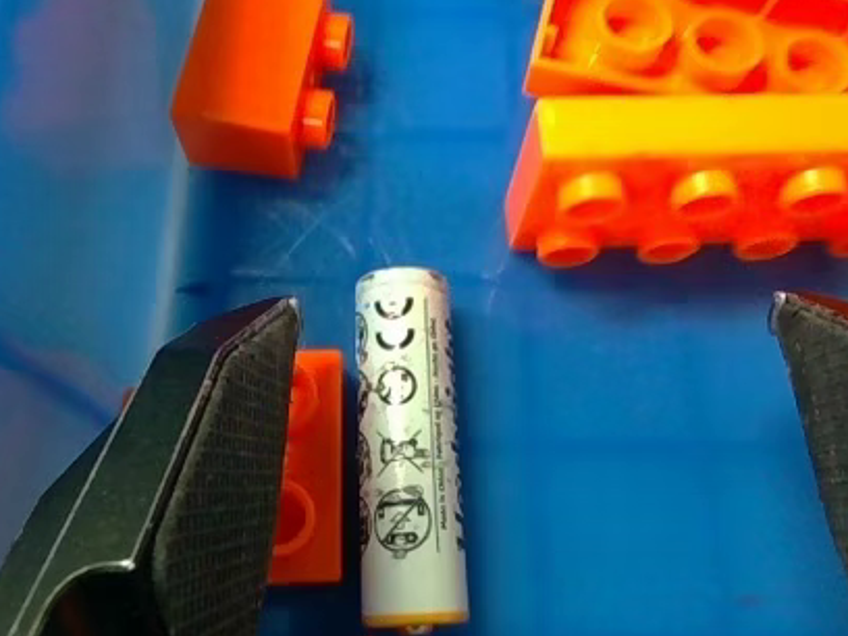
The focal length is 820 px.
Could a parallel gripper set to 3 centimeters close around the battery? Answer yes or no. Yes
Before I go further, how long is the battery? Around 4.8 centimeters
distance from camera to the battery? Around 10.9 centimeters
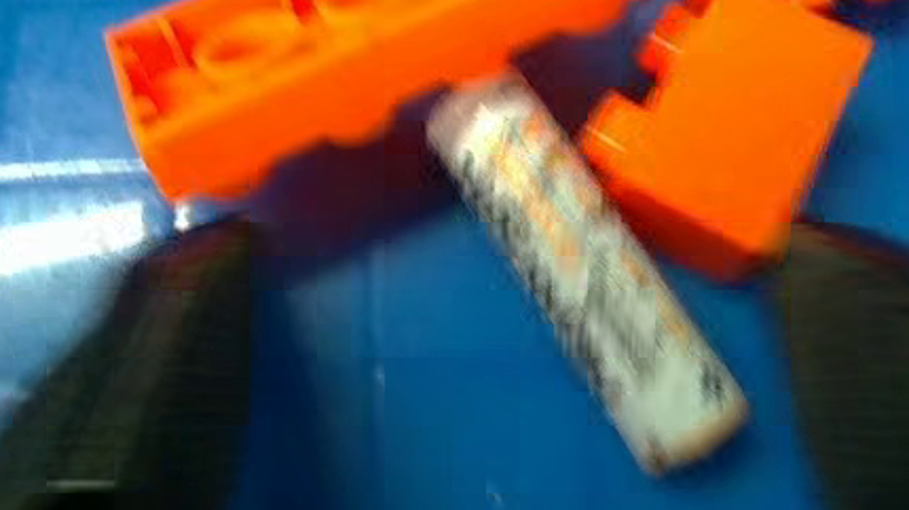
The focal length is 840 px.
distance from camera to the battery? Around 9.0 centimeters
